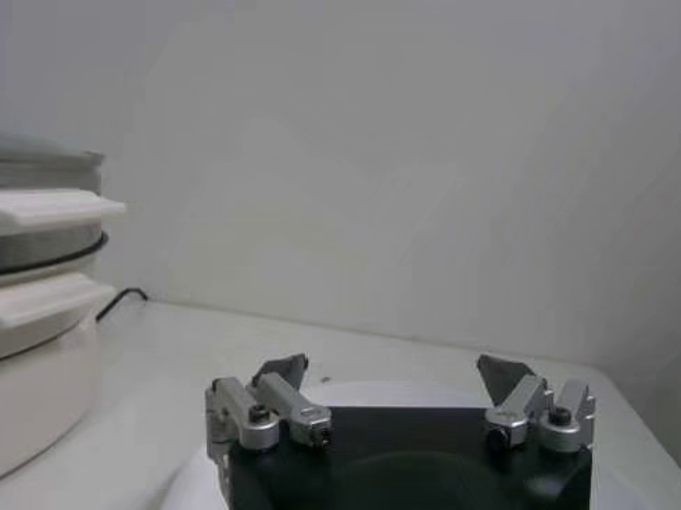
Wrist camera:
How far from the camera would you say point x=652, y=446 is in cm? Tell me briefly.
The picture puts point x=652, y=446 at a depth of 40.9 centimeters.

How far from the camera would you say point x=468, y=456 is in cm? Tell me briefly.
The picture puts point x=468, y=456 at a depth of 13.6 centimeters.

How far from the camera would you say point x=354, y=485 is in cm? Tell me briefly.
The picture puts point x=354, y=485 at a depth of 12.4 centimeters.

